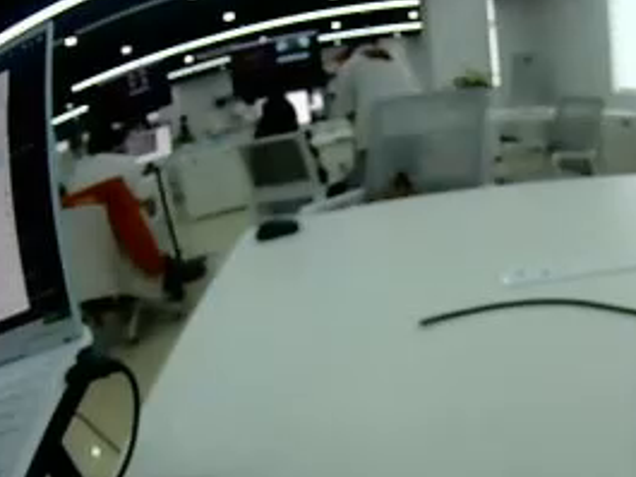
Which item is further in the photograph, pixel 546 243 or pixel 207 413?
pixel 546 243

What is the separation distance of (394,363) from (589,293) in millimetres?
230

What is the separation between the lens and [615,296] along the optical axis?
45.6 cm

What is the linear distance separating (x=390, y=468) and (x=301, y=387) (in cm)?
11.7

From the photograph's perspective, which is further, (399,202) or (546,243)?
(399,202)

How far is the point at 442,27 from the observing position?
4724 millimetres

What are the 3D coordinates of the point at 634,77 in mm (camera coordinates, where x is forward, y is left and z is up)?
(2859, -1993, 1227)

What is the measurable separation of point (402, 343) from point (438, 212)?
0.35 meters

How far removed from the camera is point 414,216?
0.73 meters

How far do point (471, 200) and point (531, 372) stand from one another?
44.8cm

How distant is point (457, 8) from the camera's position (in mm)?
4675

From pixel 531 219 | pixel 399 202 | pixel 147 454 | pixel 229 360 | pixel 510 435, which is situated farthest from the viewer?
pixel 399 202

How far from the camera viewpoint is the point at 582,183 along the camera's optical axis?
2.711ft

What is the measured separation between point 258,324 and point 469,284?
22.2cm

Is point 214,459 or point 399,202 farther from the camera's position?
point 399,202

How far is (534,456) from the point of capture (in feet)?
0.93

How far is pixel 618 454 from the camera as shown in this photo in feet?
0.88

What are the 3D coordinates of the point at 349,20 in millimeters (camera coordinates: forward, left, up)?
(5145, -178, 2359)

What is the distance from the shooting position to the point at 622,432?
28.4 centimetres

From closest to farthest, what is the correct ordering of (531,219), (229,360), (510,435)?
(510,435) < (229,360) < (531,219)

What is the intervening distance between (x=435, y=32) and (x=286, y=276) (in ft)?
15.71

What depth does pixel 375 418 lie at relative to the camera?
0.35 meters

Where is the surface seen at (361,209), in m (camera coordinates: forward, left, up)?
(0.782, -0.065, 0.044)
